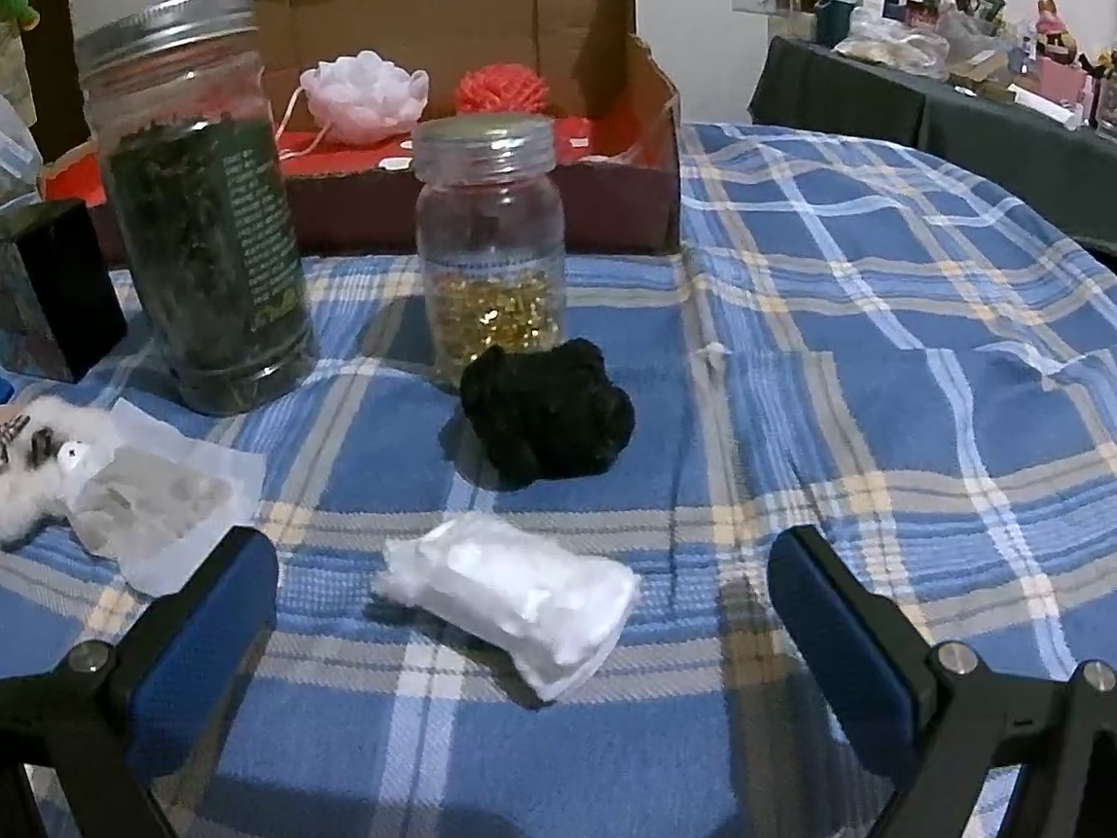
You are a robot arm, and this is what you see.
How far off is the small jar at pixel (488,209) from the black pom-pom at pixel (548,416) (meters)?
0.057 m
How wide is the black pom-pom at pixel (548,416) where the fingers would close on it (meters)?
0.041 m
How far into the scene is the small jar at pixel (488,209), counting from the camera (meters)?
0.155 m
